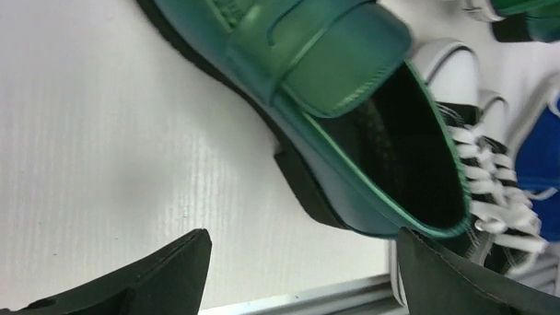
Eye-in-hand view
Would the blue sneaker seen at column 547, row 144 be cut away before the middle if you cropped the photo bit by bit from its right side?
yes
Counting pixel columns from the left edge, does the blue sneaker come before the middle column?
no
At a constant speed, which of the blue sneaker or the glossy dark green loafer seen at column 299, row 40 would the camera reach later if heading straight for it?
the blue sneaker
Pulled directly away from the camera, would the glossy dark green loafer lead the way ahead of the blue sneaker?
no
